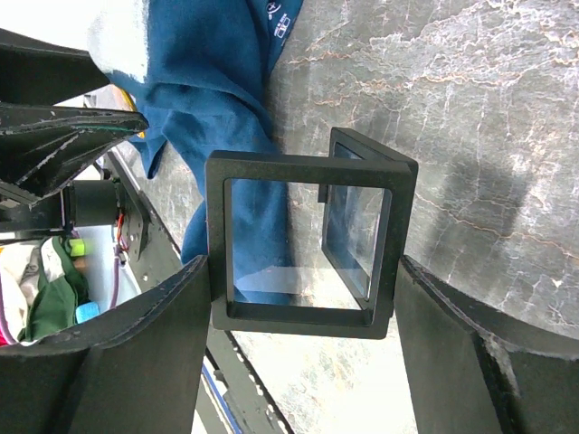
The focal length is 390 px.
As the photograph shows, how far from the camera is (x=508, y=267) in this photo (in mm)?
148

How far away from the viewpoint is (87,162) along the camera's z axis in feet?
0.82

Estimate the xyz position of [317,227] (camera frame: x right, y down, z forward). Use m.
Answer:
(0.017, 0.006, 0.237)

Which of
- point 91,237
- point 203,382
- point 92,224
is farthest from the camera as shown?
point 91,237

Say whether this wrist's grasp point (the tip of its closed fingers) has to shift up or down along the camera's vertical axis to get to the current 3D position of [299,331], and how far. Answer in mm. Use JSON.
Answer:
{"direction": "down", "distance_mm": 27}

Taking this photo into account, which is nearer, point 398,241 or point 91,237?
point 398,241

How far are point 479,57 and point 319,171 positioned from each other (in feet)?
0.28

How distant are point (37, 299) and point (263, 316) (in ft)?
2.54

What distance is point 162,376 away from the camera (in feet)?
0.30

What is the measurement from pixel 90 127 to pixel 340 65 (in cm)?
14.8

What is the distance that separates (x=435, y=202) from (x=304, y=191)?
0.09m

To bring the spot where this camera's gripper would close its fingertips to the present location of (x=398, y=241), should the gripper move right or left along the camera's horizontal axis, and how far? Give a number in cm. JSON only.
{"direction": "right", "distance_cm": 3.3}

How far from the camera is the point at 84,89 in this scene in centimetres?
25.7

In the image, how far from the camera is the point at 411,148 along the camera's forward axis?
180 mm

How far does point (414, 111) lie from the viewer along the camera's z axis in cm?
17.8

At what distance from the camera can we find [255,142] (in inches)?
10.13

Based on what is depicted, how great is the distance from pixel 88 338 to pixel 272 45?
226mm

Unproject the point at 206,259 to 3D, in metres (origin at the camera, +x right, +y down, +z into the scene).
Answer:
(-0.029, 0.015, 0.137)

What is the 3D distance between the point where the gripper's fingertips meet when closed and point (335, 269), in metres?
0.02

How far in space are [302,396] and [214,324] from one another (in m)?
0.14

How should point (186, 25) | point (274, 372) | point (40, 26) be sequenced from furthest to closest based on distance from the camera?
point (40, 26) > point (274, 372) > point (186, 25)

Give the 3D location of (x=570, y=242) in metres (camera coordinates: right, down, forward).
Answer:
(0.098, 0.009, 0.131)

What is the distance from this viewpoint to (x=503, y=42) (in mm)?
144

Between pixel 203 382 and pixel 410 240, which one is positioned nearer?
pixel 410 240

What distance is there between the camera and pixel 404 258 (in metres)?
0.14

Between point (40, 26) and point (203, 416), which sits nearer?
point (203, 416)

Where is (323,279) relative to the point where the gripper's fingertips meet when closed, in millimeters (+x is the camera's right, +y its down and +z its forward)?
(9, 10, 21)
